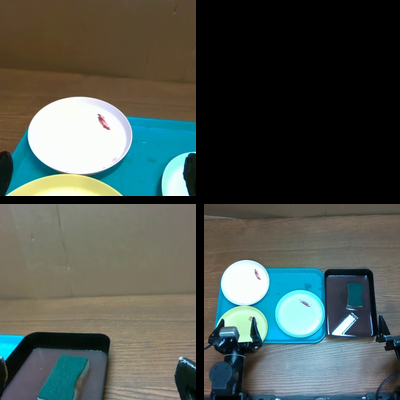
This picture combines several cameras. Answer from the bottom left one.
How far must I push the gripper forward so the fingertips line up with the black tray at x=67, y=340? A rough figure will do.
24 cm.
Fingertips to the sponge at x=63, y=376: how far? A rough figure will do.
21 cm.
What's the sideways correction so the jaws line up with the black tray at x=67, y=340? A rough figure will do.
Left: 5 cm.
